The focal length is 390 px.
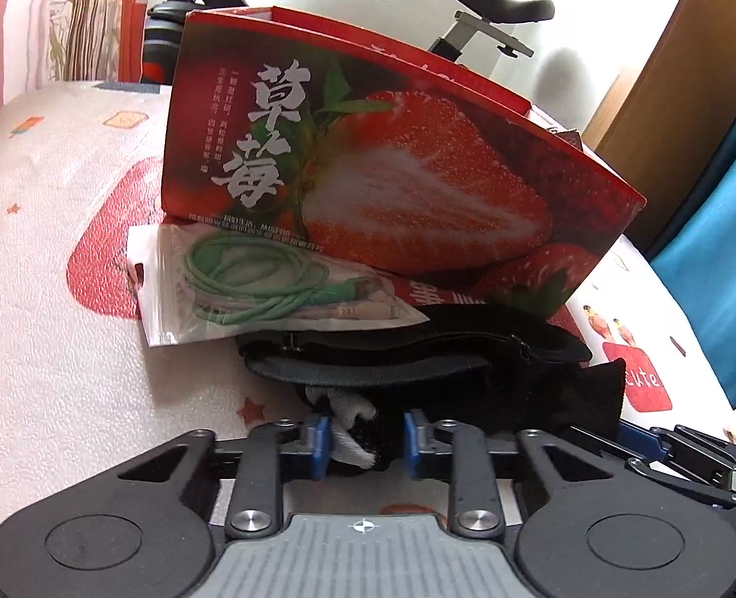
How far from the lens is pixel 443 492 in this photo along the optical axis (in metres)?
0.161

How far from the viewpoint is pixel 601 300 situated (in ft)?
1.214

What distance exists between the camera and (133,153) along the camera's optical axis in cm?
26.0

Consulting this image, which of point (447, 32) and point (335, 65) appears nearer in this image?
point (335, 65)

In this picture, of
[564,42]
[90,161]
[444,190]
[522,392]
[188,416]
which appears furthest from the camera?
[564,42]

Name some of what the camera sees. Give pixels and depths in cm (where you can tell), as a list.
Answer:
- black zipped strap pouch [397,355]: 16.0 cm
- blue curtain [723,277]
- open-topped strawberry box [397,174]: 20.6 cm
- green cable [248,287]

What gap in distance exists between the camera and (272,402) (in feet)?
0.537

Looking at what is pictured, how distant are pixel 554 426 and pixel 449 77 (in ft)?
1.151

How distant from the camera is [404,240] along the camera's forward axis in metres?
0.237

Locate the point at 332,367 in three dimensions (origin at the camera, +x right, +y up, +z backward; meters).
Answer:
(-0.013, -0.025, -0.142)

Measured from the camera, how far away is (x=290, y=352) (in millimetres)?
158

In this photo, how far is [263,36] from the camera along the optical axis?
15.1 centimetres

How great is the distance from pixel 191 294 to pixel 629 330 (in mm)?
412

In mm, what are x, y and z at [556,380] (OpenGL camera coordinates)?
(98, -42, -181)

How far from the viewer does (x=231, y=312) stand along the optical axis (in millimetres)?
171

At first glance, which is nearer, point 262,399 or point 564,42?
point 262,399

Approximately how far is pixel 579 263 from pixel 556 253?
24 mm

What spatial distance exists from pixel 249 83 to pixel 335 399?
6.15 inches
